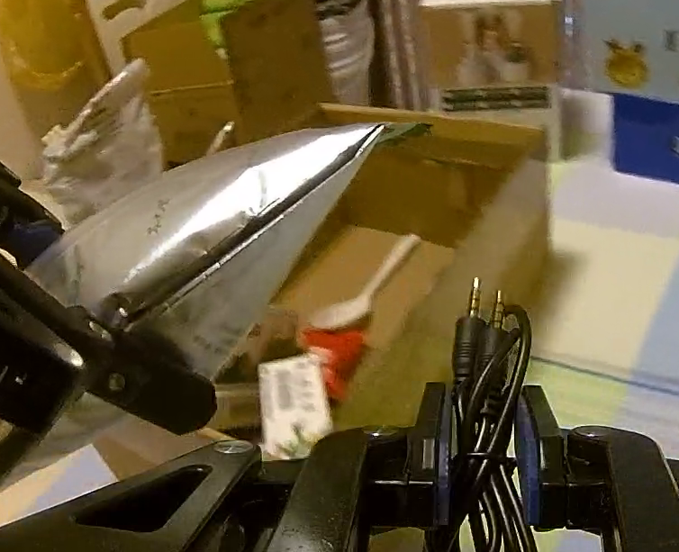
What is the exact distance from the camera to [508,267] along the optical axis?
446 mm

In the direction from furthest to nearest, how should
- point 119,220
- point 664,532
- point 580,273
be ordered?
point 580,273 → point 119,220 → point 664,532

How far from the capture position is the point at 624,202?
589 mm

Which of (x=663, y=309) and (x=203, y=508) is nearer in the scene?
(x=203, y=508)

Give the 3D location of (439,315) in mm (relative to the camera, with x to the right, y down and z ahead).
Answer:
(53, 21, 359)

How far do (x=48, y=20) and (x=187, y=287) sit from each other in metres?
1.495

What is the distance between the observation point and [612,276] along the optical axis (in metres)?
0.511

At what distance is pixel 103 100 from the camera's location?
3.730ft

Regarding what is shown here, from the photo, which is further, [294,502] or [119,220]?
[119,220]

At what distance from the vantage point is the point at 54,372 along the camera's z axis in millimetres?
119

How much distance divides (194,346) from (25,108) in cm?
167.6

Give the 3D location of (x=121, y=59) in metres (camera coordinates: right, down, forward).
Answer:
(-0.500, -0.461, 1.390)

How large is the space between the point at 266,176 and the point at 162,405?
0.196 ft

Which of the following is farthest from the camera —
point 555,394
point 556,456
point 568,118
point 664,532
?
point 568,118

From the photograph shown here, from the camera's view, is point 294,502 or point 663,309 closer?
point 294,502

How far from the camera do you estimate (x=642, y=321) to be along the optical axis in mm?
465

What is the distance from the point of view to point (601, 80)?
58.2 cm

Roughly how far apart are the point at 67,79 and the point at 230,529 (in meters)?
1.606

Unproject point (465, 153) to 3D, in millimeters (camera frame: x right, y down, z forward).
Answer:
(98, -96, 519)

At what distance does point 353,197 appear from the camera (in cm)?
62.2

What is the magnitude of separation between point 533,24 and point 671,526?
0.593 m

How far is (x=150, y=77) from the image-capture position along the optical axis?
128.3 centimetres

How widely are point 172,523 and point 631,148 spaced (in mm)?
627
